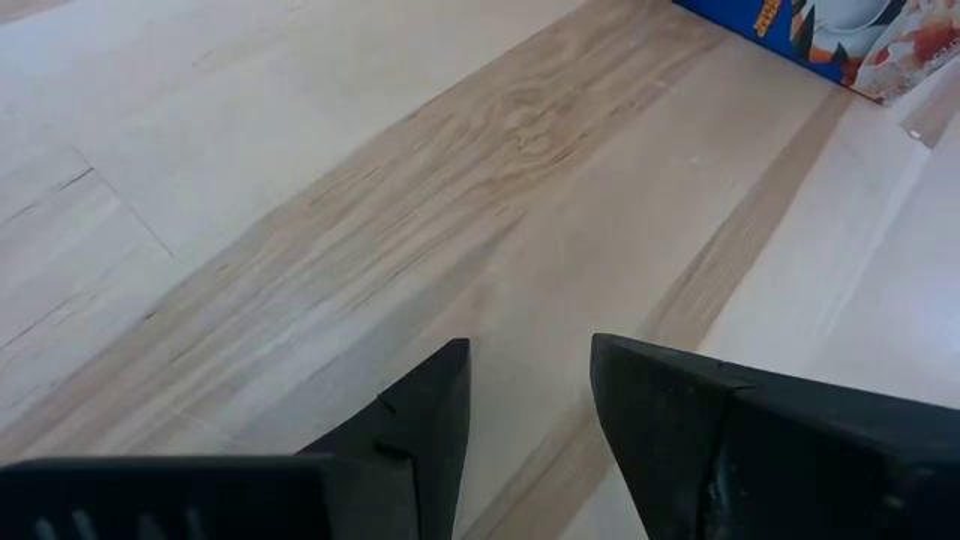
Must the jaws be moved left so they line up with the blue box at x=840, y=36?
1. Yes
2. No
2
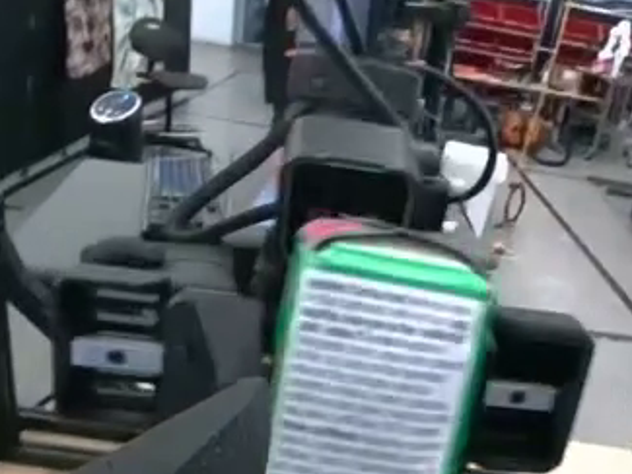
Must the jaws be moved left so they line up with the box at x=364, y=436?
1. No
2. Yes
2
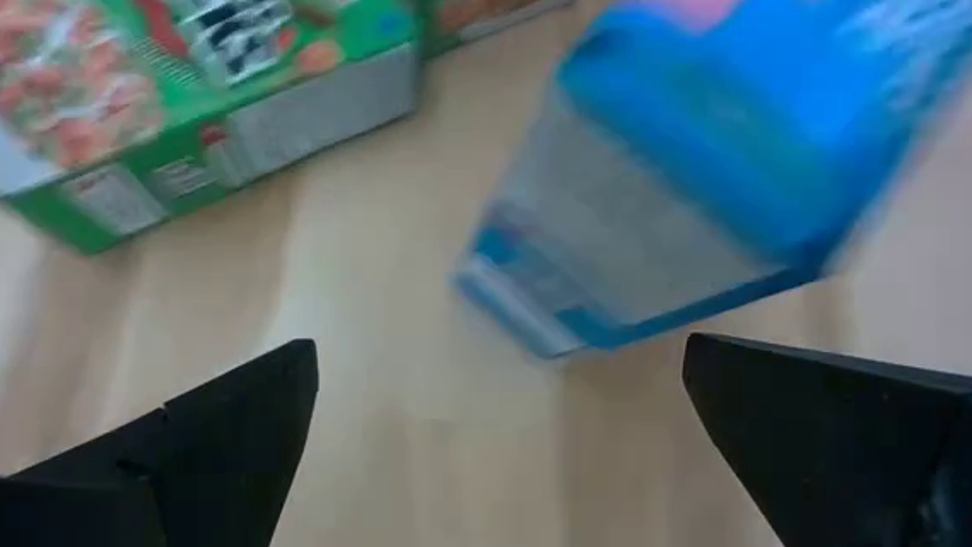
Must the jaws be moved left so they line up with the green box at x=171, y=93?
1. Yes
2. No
1
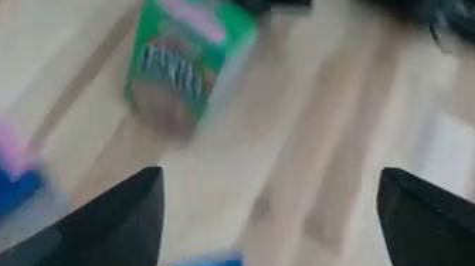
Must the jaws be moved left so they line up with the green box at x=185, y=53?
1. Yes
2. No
1
